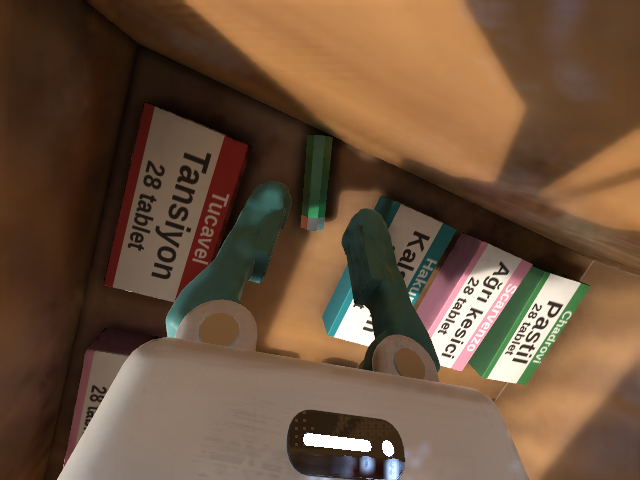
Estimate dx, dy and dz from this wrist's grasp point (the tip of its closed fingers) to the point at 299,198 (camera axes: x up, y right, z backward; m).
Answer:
(0.013, -0.011, -0.031)

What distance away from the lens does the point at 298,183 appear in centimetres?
15.1

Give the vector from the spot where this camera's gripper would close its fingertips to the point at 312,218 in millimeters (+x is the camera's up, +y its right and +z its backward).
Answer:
(1, -3, -22)

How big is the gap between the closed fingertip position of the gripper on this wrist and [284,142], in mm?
50

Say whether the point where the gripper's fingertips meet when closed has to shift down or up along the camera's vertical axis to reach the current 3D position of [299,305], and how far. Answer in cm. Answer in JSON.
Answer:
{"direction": "down", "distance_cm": 5.4}

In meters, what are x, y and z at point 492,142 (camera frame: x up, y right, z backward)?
(0.022, 0.038, -0.059)

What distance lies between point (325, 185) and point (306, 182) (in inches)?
0.40

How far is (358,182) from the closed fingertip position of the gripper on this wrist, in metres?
0.047

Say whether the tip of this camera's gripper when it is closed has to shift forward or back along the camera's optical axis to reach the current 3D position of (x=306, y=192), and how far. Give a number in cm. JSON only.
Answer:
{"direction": "forward", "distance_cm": 2.0}

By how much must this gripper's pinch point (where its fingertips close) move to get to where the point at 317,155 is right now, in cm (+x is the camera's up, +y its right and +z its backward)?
(3.2, 0.0, -1.2)

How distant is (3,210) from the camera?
0.084 m

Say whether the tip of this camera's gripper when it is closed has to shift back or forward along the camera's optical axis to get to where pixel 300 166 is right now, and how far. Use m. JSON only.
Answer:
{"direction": "forward", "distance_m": 0.025}

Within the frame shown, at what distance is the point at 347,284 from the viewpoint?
0.160m

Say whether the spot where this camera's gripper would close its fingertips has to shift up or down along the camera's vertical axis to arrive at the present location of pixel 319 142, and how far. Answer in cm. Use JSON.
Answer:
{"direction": "up", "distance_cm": 3.8}

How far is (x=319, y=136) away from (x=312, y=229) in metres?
0.048

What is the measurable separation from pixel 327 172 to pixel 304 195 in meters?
0.017

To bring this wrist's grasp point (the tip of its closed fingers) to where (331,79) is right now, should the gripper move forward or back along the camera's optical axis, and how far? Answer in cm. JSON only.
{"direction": "back", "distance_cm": 6.0}

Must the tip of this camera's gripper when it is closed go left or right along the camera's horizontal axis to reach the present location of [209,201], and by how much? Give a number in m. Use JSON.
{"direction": "left", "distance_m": 0.052}

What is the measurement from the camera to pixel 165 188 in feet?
0.399

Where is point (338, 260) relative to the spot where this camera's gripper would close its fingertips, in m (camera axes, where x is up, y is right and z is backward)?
(-0.024, 0.013, -0.047)
